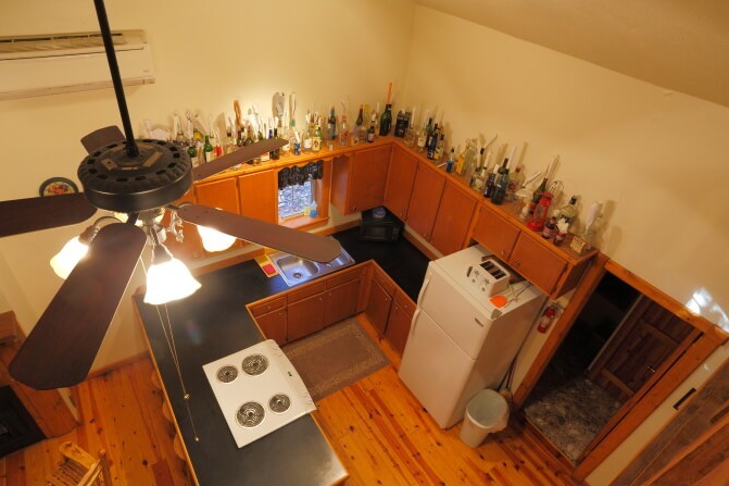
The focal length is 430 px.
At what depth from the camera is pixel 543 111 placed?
2710 millimetres

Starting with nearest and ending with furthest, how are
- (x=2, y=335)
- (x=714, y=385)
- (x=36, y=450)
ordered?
(x=714, y=385) < (x=2, y=335) < (x=36, y=450)

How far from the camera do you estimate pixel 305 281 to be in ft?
12.2

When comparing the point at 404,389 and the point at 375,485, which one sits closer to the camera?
the point at 375,485

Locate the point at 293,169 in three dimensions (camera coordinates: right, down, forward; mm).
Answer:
(-560, -584, 3369)

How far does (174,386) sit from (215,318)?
612 mm

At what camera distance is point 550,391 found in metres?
3.90

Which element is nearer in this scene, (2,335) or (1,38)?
(1,38)

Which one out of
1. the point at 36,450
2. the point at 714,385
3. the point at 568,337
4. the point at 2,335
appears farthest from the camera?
the point at 568,337

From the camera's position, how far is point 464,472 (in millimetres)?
3311

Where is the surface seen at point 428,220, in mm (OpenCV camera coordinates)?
(530, -190, 3560)

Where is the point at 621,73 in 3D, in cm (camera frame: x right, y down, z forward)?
(135, -89, 227)

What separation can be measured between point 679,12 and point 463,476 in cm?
318

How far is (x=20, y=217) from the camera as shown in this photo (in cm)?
103

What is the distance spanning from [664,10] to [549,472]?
327cm

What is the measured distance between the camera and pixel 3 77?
81.7 inches

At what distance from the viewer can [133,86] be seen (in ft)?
8.28

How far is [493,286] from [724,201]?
125 cm

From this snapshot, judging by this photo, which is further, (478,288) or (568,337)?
(568,337)

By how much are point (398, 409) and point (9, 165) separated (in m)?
3.21

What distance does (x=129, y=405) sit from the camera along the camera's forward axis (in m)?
3.43

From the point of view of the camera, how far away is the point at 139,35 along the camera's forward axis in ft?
7.88

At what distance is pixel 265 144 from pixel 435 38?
2.35m
